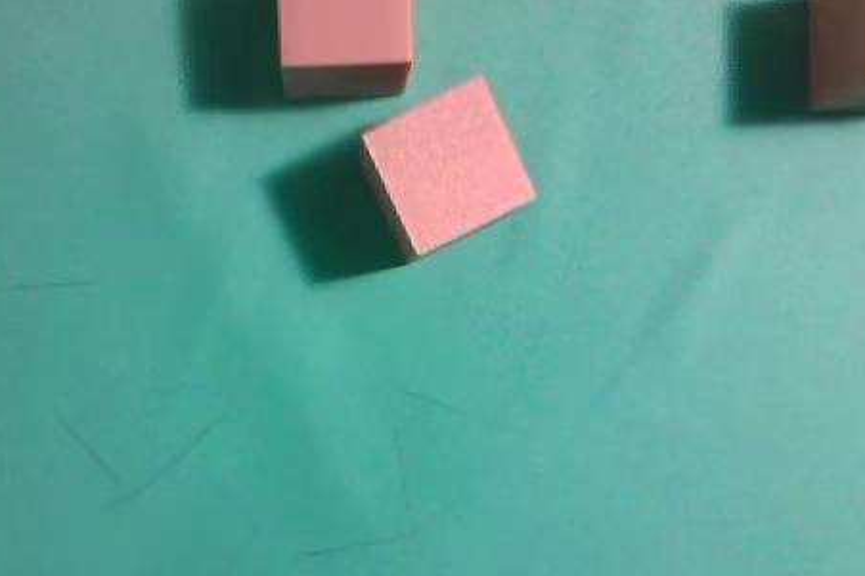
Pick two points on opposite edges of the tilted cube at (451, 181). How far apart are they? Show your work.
Physical size: about 3.0 cm
Opposite edges: (415, 108), (476, 230)
Size in the image = sqrt((476 - 415)^2 + (230 - 108)^2) = 136 px
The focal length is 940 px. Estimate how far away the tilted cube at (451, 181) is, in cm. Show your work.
Depth = focal length * physical size / size in the image = 940 * 3.0 / 136 = 20.7 cm
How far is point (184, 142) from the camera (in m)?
0.237
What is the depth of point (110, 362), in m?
0.240
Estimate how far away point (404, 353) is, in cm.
24.2
